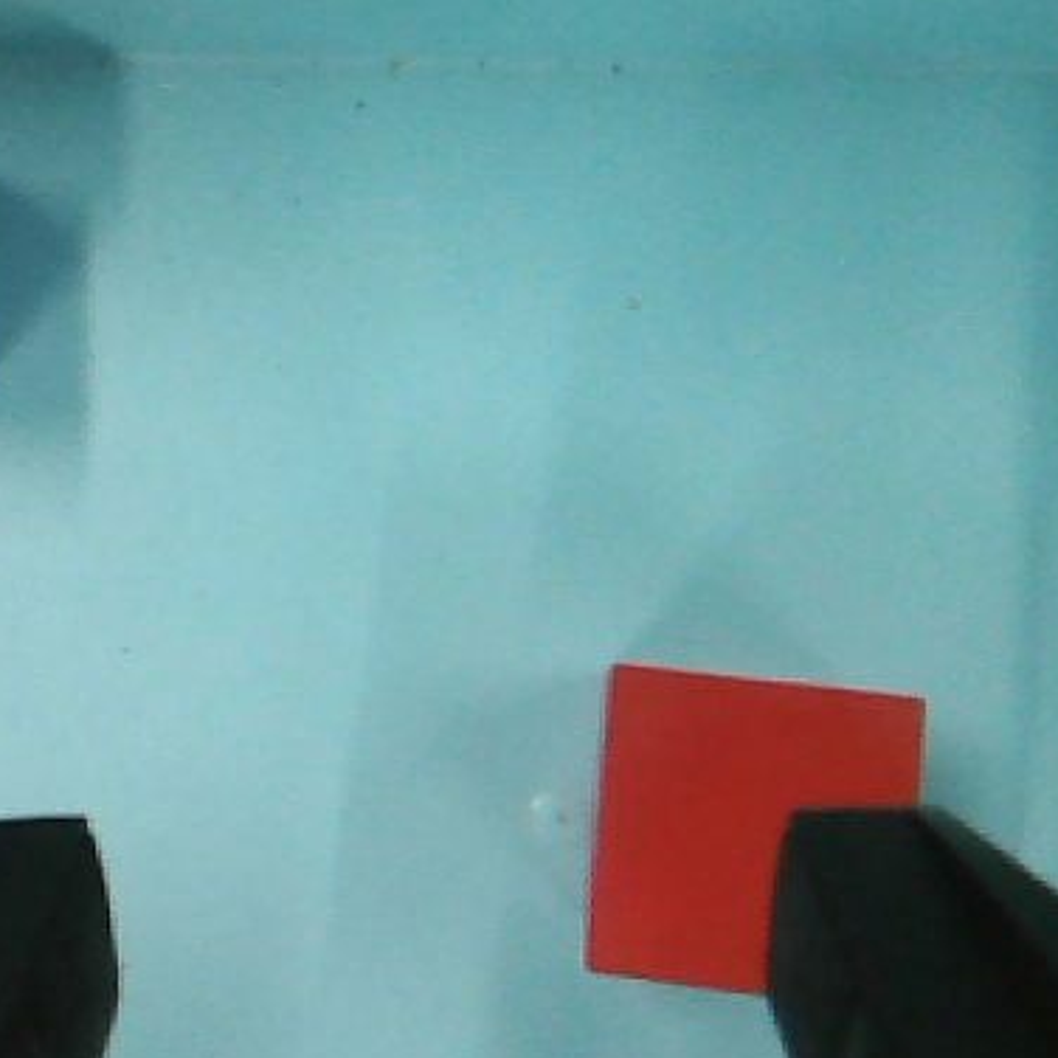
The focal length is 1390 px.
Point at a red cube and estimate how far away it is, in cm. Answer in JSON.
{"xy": [733, 800], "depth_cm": 16.4}
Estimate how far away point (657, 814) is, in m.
0.16
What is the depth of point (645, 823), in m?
0.16
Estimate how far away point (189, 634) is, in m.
0.20
